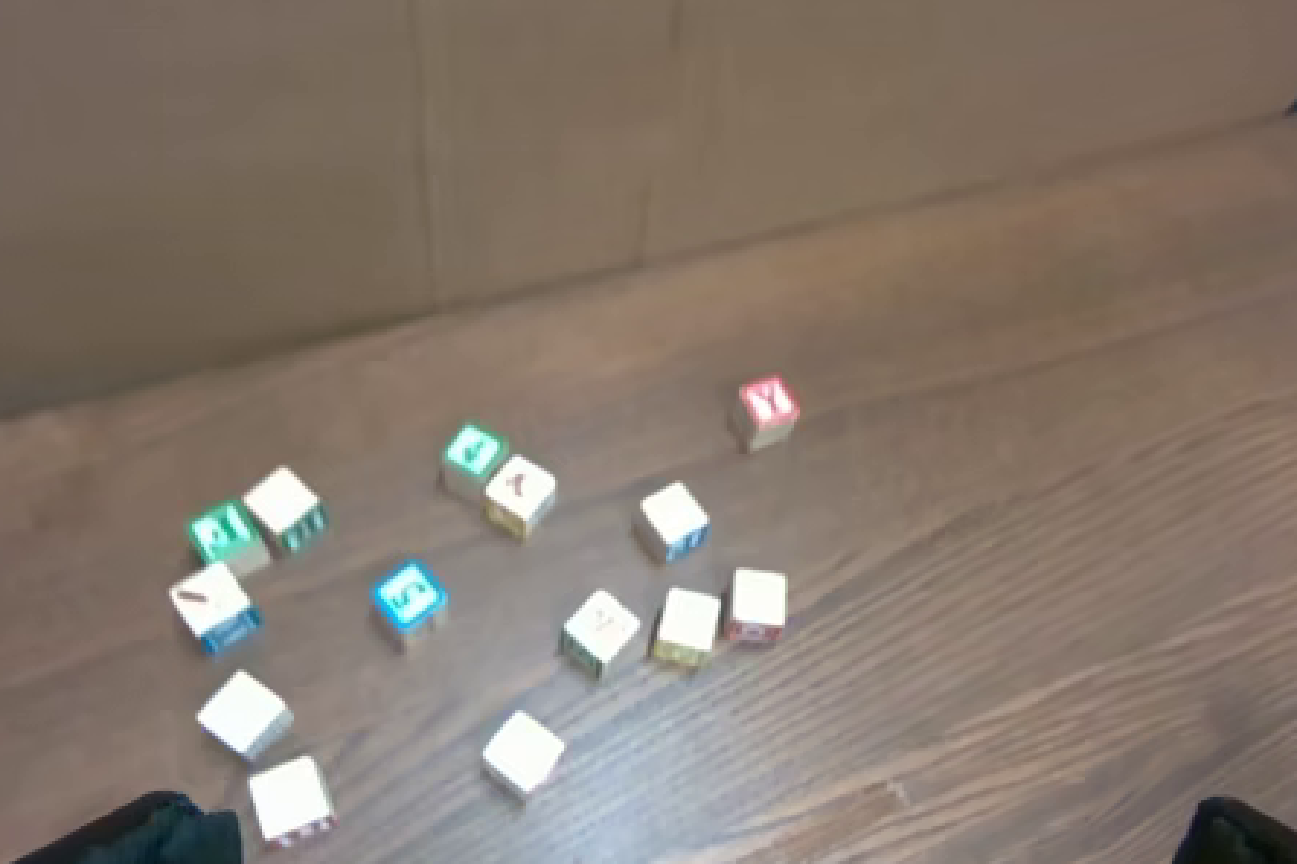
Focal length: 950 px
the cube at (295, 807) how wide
about 3.2 centimetres
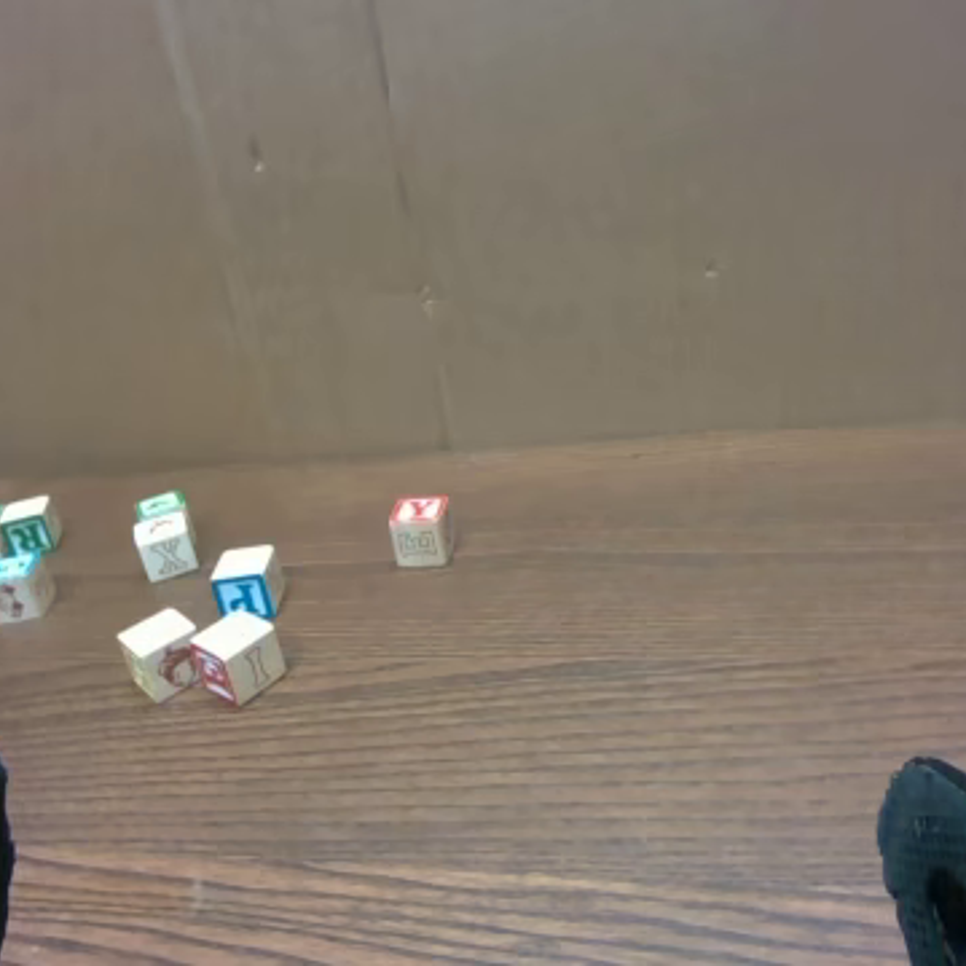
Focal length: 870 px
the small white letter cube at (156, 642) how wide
about 3.3 centimetres
